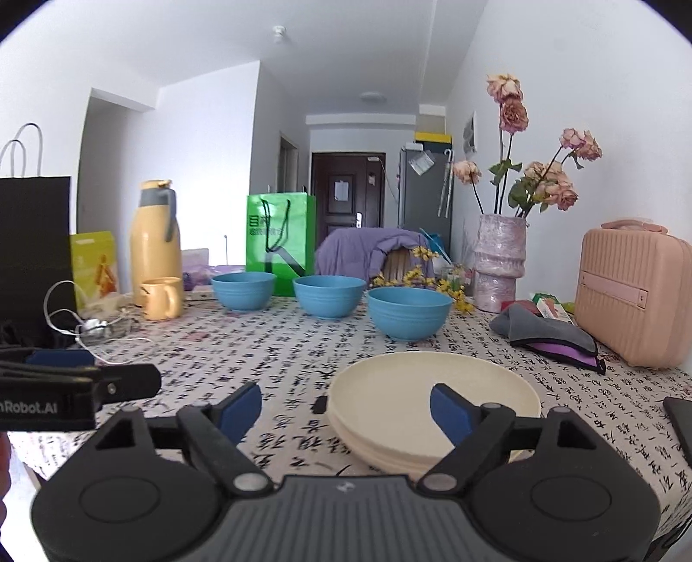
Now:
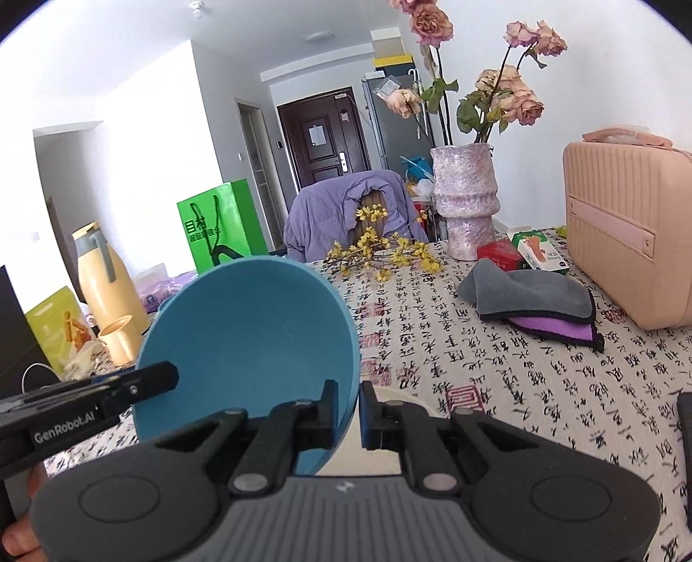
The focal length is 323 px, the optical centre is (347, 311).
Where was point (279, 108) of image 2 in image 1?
[314, 155]
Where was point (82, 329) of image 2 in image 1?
[111, 279]
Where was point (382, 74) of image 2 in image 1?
[420, 147]
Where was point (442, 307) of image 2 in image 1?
[477, 334]
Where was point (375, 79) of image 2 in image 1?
[413, 150]
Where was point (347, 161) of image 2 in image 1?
[362, 223]
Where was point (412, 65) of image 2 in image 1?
[449, 146]
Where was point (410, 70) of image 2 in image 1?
[446, 150]
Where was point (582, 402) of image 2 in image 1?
[594, 396]
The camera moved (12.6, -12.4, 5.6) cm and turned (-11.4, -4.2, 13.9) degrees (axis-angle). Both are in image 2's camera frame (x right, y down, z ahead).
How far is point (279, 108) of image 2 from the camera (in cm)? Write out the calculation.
Match in image 1: (314, 155)
Lens distortion: too large to triangulate
Depth by eye ≈ 415.4 cm
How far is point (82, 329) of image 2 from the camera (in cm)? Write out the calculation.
Match in image 1: (111, 279)
Lens distortion: too large to triangulate
Depth by eye ≈ 65.2 cm
